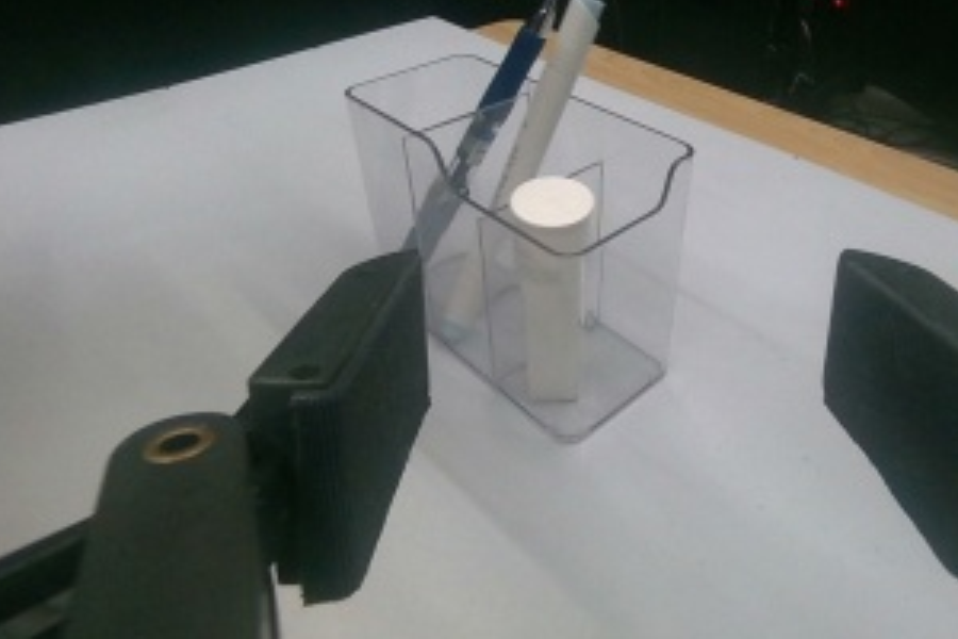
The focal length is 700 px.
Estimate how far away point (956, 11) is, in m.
1.61
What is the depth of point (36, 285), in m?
0.34
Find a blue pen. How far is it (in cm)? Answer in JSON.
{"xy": [439, 206], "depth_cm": 24.6}
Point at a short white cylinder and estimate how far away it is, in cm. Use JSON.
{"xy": [554, 202], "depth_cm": 22.6}
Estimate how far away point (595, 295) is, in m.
0.22
